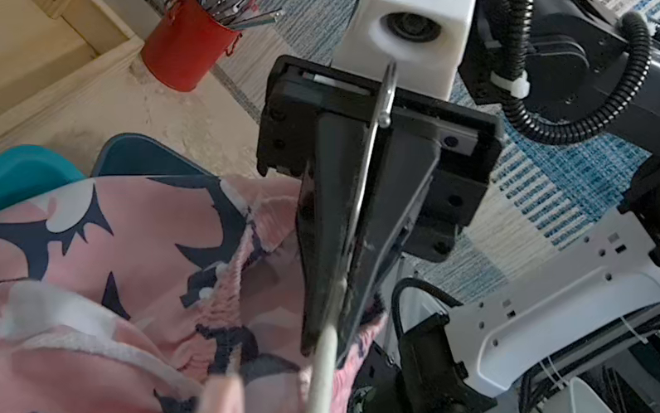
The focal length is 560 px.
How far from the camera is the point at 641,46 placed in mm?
320

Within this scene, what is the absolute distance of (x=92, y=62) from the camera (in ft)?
1.757

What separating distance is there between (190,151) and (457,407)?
0.349 metres

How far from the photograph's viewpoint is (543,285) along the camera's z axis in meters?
0.502

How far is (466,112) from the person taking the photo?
238 millimetres

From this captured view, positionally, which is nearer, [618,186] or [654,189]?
[654,189]

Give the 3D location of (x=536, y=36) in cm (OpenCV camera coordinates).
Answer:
(11.2, -8.8, 30.2)

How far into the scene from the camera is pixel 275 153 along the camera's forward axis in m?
0.258

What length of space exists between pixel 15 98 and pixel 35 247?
26.3 centimetres

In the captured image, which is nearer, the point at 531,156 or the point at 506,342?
the point at 506,342

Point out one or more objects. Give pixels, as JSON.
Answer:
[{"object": "cream hanger", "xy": [321, 376]}]

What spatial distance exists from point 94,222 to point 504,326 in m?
0.353

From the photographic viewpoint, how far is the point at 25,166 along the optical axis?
1.139 ft

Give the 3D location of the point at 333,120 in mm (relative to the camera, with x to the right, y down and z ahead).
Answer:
(0, -34, 227)

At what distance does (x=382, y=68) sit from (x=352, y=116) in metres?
0.023

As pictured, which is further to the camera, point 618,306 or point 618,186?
point 618,186

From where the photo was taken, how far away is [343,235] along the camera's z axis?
0.204m

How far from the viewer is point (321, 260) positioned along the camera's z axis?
0.654 feet
